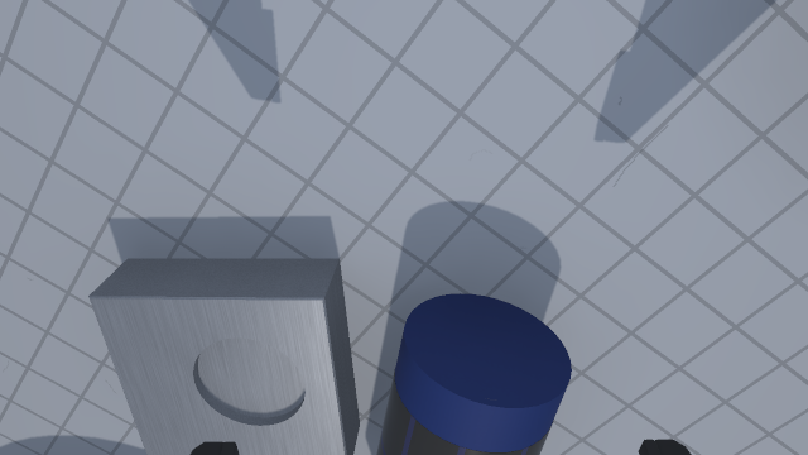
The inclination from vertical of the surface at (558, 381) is 0°.
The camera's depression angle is 62°.
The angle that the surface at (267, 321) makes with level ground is 0°.
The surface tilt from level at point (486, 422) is 1°.
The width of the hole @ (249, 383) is 0.03 metres.
